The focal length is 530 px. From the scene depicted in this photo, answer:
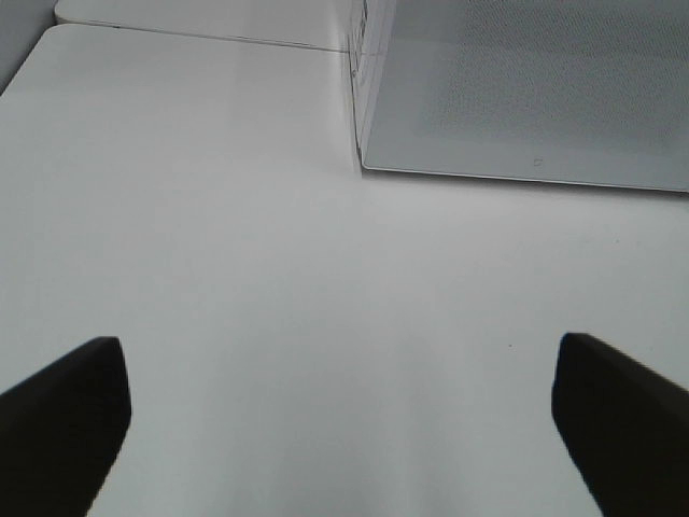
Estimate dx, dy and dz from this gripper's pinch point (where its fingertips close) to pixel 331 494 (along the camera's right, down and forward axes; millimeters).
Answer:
(-7, 130, 212)

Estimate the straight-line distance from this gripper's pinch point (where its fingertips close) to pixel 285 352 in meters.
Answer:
0.282

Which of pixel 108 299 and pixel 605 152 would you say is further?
pixel 605 152

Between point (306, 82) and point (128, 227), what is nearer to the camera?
point (128, 227)

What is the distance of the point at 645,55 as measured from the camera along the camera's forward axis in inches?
17.64

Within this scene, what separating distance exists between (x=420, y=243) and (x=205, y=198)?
202 millimetres

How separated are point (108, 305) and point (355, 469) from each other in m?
0.219

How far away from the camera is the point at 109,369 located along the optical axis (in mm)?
110

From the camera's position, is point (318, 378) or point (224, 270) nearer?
point (318, 378)

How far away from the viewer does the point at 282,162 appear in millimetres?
535

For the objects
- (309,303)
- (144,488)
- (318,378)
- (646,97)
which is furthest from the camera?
(646,97)

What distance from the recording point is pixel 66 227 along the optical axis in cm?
45.0

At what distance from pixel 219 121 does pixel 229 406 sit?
318mm

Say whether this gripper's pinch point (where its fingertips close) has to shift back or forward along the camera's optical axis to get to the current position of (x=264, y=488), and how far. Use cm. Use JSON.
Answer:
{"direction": "forward", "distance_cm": 21.0}

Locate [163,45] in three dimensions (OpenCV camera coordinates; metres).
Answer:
(-0.218, -0.230, 0.652)

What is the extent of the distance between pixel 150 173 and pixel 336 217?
0.181 m

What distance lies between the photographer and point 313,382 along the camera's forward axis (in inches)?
15.01

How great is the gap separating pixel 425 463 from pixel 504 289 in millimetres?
170

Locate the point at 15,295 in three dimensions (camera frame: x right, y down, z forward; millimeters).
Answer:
(-245, 45, 402)

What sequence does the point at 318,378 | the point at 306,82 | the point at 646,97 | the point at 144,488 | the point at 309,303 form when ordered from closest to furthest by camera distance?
the point at 144,488
the point at 318,378
the point at 309,303
the point at 646,97
the point at 306,82

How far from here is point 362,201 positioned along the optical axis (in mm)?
511

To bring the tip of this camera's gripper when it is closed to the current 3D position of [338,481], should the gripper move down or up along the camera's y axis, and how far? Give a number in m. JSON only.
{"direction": "down", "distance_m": 0.124}

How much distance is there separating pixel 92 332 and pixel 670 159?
0.547m

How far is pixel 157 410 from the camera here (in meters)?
0.356

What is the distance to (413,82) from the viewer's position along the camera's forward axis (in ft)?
1.500

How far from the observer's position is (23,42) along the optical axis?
60.7cm

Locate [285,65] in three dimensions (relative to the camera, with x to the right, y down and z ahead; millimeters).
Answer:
(-70, -208, 653)
